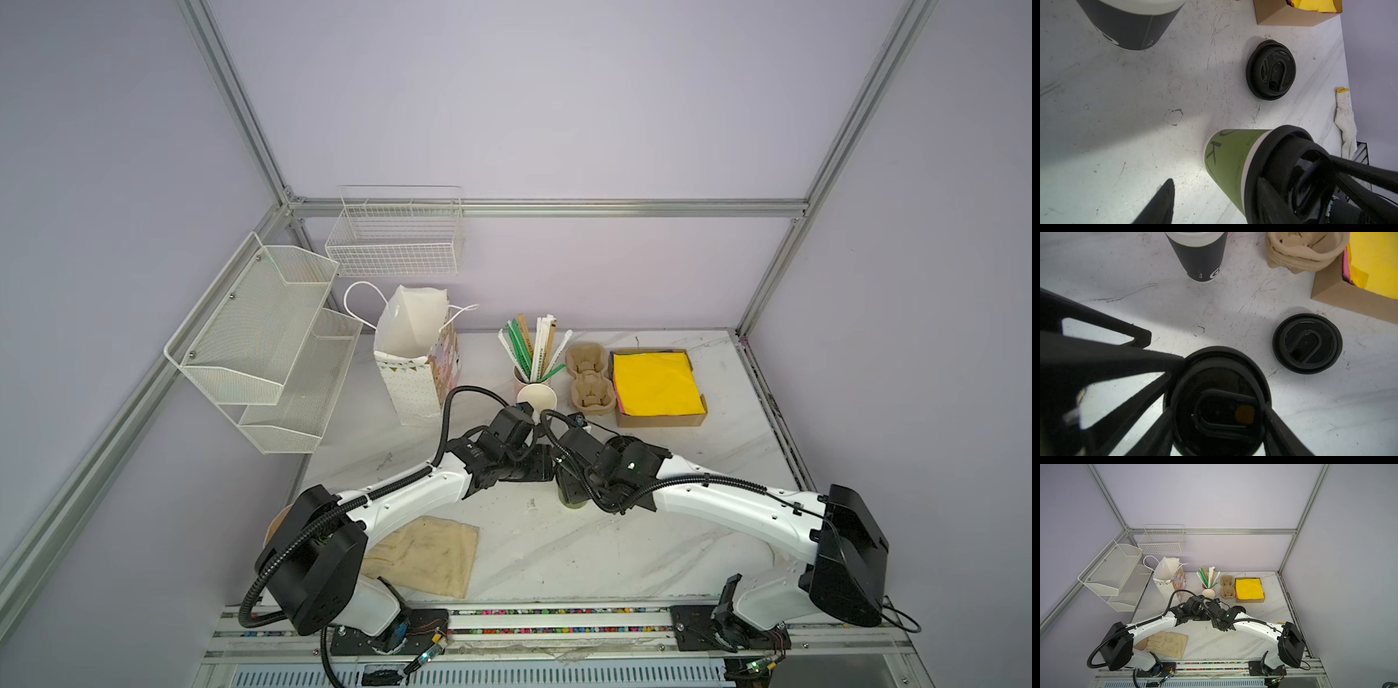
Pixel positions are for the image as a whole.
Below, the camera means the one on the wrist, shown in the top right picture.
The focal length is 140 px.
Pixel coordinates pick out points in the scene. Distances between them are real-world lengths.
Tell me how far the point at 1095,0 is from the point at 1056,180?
0.487 feet

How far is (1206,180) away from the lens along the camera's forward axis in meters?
0.20

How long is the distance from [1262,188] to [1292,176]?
2.6 centimetres

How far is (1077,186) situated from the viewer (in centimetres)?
13.4

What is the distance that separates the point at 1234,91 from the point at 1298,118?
180 mm

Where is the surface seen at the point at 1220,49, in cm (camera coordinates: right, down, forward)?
(0.2, -8.8, 21.3)

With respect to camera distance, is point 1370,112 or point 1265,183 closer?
point 1265,183

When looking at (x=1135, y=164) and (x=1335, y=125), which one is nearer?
(x=1135, y=164)

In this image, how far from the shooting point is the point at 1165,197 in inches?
3.01

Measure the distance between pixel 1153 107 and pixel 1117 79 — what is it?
0.148ft

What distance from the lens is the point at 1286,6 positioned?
0.20 meters

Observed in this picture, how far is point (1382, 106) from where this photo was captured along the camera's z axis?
46.3 centimetres

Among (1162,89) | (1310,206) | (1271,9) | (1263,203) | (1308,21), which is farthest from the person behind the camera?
(1308,21)

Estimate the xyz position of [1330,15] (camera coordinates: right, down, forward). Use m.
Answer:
(0.239, -0.193, 0.302)

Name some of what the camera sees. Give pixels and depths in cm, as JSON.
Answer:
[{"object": "olive-green paper cup", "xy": [1226, 164], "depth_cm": 13.7}]

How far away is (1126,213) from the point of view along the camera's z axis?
0.15 m

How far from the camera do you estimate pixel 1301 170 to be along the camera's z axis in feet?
0.35

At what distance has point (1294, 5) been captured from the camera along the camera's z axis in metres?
0.21
